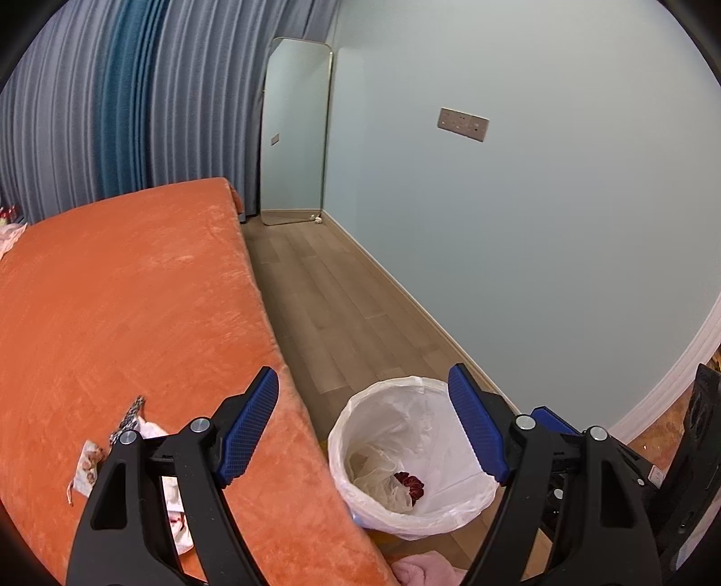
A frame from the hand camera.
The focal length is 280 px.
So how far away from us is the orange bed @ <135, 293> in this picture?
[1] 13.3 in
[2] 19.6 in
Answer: [2] 19.6 in
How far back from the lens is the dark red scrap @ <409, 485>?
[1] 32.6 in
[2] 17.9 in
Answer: [2] 17.9 in
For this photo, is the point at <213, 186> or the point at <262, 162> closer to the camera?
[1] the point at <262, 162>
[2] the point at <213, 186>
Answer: [2] the point at <213, 186>
